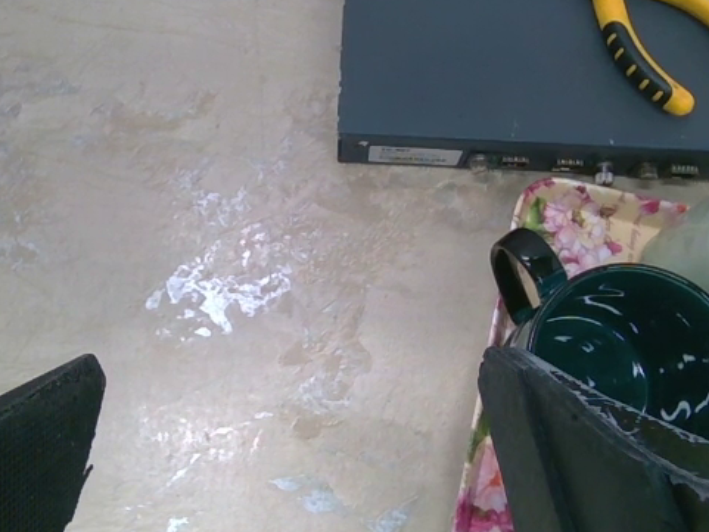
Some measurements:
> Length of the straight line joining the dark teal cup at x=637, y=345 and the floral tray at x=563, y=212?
approximately 8.4 centimetres
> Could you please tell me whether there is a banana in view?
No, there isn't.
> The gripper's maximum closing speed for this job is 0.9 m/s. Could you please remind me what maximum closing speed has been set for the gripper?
The maximum closing speed is set to 0.9 m/s.
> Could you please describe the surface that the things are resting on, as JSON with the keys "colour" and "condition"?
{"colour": "beige", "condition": "worn and patchy, with shiny spots"}
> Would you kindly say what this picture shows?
A gripper's two dark fingers are seen over a worn beige surface, with a dark green mug by a floral tray on the right and a yellow-and-black handled tool on a dark flat box above.
